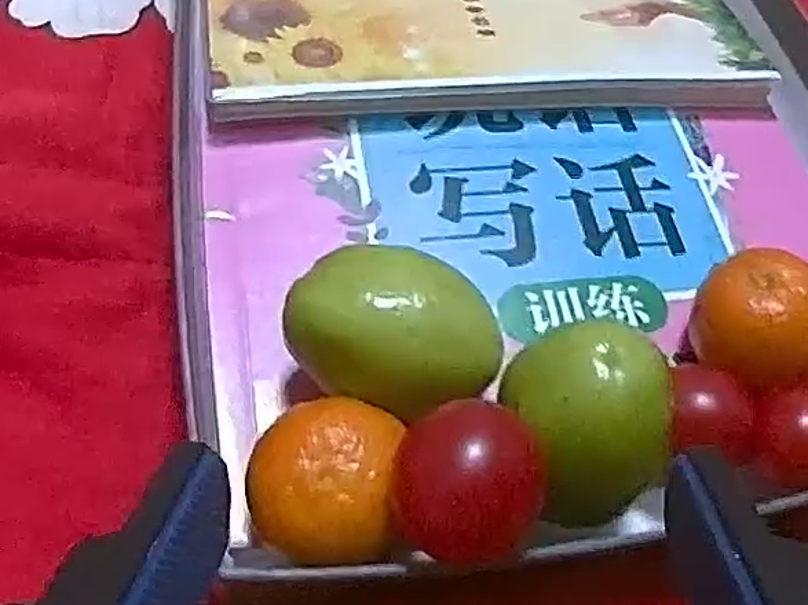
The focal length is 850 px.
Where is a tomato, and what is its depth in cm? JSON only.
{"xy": [468, 462], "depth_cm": 15.2}
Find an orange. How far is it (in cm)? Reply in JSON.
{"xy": [322, 468], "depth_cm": 16.3}
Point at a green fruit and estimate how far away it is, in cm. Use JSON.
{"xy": [591, 388], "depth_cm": 16.9}
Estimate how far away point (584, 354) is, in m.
0.17
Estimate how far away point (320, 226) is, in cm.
23.7
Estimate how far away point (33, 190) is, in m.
0.22
